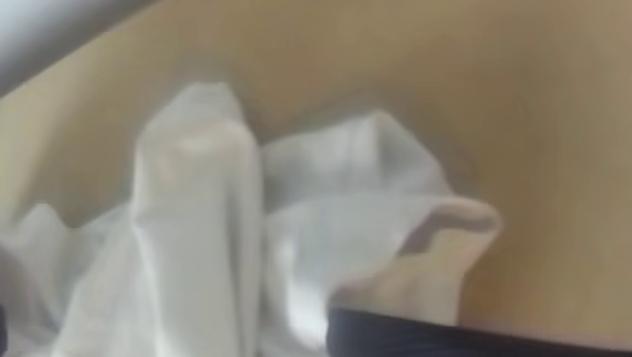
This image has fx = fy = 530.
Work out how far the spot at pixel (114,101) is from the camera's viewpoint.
~35.2 cm
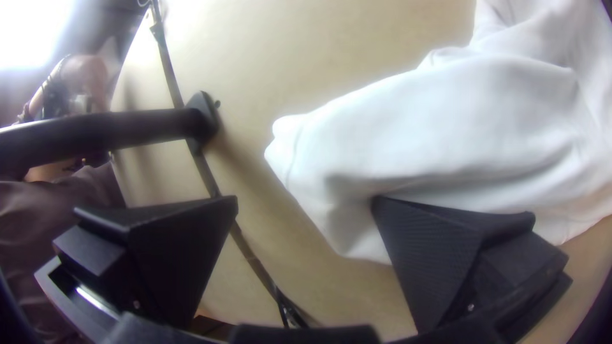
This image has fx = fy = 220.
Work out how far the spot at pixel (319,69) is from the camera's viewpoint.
~13.2 cm
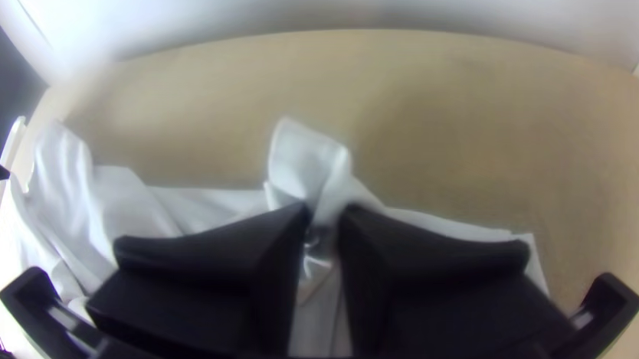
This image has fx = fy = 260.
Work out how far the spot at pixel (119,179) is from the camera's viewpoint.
~17.0 cm
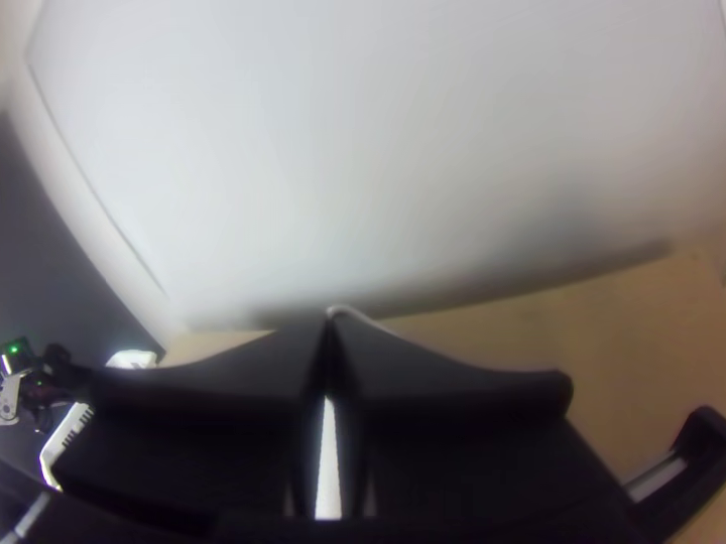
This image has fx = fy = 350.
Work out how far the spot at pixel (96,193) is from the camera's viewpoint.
~101.0 cm
